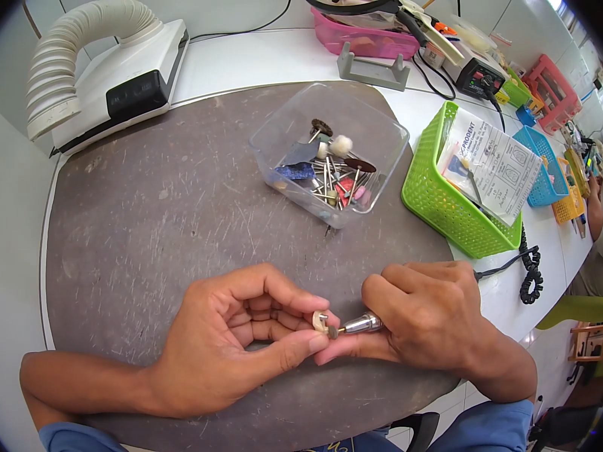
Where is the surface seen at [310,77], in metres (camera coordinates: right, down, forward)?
(0.015, -0.206, 0.274)

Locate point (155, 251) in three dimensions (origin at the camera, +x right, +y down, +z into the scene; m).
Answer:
(-0.132, 0.022, 0.180)

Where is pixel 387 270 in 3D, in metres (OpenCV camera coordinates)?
(0.062, 0.031, 0.157)

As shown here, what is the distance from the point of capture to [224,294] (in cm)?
12.0

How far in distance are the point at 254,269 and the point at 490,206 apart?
9.10 inches

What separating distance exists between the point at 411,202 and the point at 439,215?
3.1cm

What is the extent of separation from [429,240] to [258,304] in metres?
0.173

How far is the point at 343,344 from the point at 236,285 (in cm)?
7.6

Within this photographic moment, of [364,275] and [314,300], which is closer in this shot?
[314,300]

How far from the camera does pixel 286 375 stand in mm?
160

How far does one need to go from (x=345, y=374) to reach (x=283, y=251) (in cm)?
12.1

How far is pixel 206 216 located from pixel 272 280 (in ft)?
0.338

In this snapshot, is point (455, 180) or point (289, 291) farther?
point (455, 180)

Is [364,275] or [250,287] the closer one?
[250,287]

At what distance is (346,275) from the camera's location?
0.627 ft

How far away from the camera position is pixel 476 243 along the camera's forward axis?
18.4 cm

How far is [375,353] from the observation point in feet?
0.441

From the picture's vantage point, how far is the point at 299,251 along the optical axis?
0.633ft

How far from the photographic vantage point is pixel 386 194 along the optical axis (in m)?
0.216

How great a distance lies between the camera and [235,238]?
0.628ft

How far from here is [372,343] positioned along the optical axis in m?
0.136
